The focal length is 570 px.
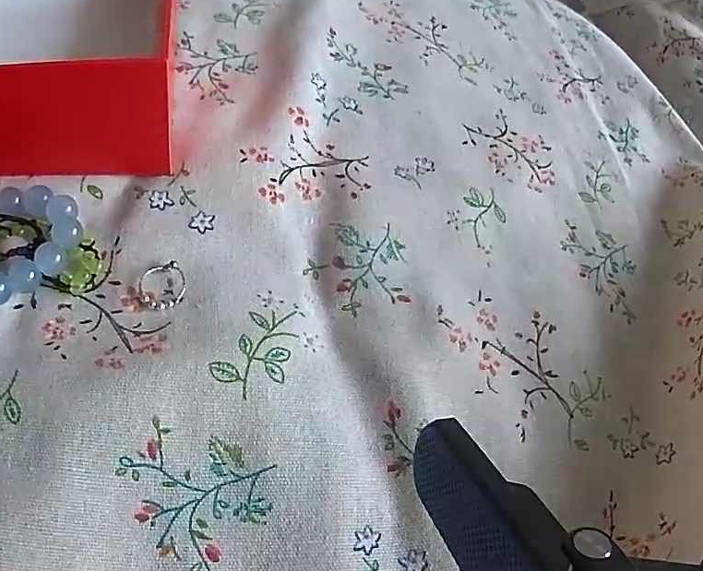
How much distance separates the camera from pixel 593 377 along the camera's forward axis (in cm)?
22.4

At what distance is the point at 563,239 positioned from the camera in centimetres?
26.1

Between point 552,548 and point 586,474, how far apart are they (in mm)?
143

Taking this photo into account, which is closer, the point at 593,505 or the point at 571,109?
the point at 593,505

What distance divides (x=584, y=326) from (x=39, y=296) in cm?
22.0

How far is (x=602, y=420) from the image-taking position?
214mm

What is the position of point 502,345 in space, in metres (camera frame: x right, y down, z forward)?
(0.061, 0.023, 0.220)

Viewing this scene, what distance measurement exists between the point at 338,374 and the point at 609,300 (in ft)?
0.468

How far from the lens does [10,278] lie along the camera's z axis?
0.163 meters

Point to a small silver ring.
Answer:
(160, 285)

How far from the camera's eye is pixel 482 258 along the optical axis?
0.238 meters

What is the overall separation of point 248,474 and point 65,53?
6.50 inches

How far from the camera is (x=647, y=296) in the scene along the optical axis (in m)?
0.257

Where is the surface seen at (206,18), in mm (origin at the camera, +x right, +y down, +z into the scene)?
(-70, -141, 269)

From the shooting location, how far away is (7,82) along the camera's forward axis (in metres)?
0.152

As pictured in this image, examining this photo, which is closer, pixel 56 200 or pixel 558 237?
pixel 56 200

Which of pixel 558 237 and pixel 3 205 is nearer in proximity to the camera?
pixel 3 205

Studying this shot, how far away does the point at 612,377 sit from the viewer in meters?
0.227
